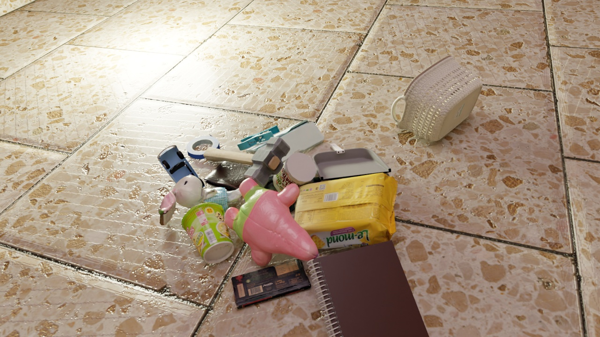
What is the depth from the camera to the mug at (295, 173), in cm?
103.3
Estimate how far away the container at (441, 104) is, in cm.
119.7
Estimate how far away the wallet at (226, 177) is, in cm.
113.4
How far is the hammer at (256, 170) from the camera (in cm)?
108.5
